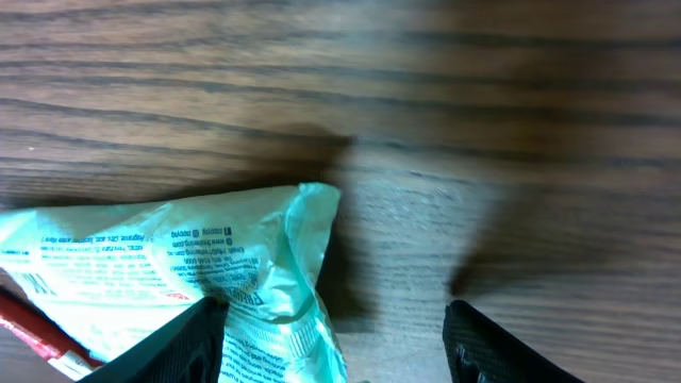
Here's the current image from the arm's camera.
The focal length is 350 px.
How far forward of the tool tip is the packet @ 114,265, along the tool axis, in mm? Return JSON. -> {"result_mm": 13}
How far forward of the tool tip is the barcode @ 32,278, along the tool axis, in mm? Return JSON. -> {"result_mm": 22}
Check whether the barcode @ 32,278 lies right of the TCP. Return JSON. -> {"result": false}
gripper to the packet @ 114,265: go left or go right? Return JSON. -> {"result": "left"}
